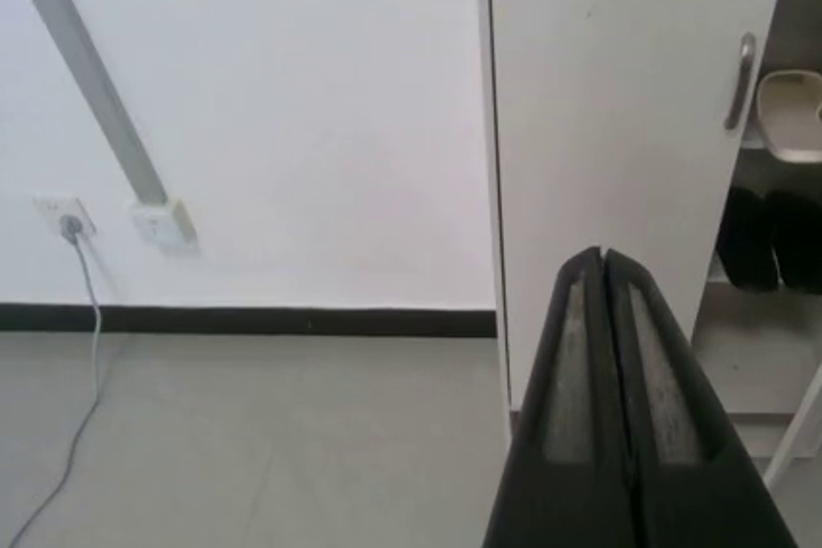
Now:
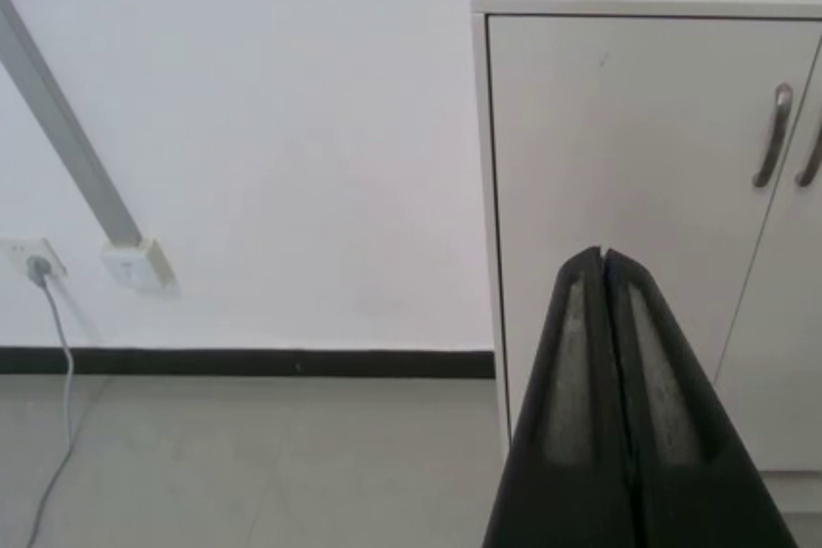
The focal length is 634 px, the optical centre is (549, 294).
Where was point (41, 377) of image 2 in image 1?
[71, 334]
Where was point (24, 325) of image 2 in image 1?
[57, 283]
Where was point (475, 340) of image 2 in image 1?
[477, 299]
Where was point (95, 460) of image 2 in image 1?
[121, 408]
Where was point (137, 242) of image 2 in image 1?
[163, 201]
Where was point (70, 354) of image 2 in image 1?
[99, 312]
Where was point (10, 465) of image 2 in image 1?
[43, 413]
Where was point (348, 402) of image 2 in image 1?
[357, 358]
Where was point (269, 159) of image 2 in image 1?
[288, 121]
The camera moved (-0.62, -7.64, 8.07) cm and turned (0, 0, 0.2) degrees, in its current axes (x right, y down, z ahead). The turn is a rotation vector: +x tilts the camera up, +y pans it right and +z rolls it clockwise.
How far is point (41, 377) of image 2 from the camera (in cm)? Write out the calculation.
Same point in image 1: (71, 334)
Lens distortion: small
Corrected for the turn = (71, 334) rotated by (0, 0, -0.2) degrees = (71, 336)
Shift in y = 336 - 377 = -41 px
Pixels from centre = 336 - 294 = 42 px
Depth = (focal length * move down - pixels from centre * move ahead) / shift = (634 * (-7.64) - 42 * 8.07) / (-41) = (-4843.76 - 338.94) / (-41) = -5182.7 / (-41) = 126.4 cm
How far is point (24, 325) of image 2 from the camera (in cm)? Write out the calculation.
Same point in image 1: (57, 283)
Lens distortion: small
Corrected for the turn = (57, 283) rotated by (0, 0, -0.2) degrees = (57, 285)
Shift in y = 285 - 325 = -40 px
Pixels from centre = 285 - 294 = -9 px
Depth = (focal length * move down - pixels from centre * move ahead) / shift = (634 * (-7.64) - (-9) * 8.07) / (-40) = (-4843.76 - (-72.63)) / (-40) = -4771.13 / (-40) = 119.3 cm
